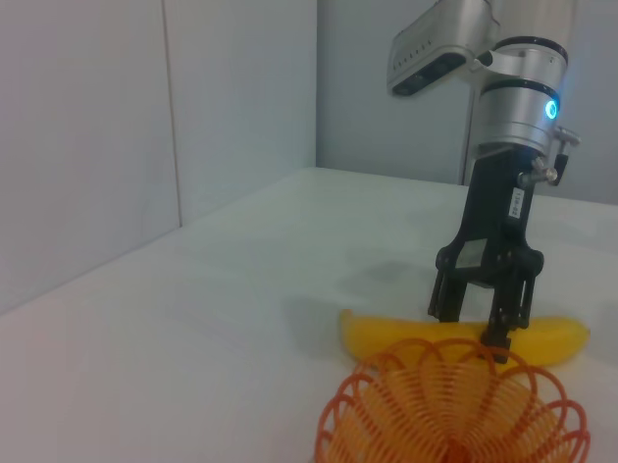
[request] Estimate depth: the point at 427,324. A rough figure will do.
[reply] 17 in.
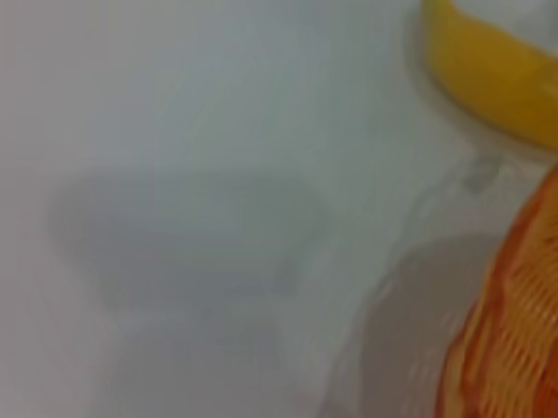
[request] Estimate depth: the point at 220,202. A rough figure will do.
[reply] 11 in.
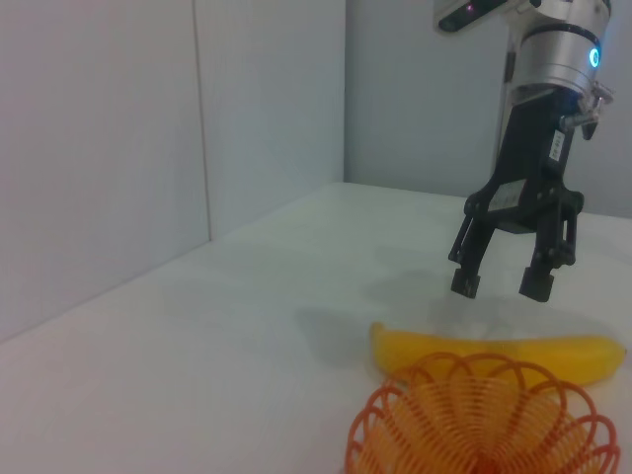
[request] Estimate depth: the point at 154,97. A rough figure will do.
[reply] 24 in.
